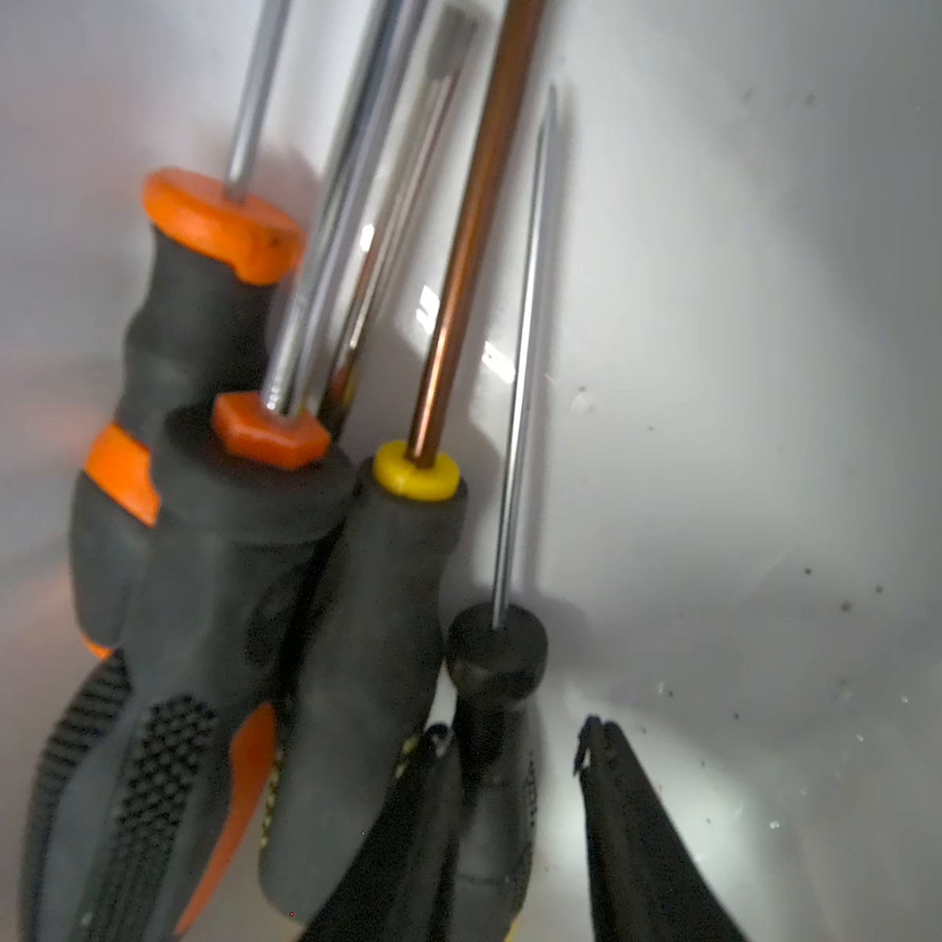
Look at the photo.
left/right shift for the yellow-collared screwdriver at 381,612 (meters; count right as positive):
-0.022
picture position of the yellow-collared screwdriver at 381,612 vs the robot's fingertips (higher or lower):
higher
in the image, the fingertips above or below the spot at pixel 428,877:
above
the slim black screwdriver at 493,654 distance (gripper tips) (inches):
0.8
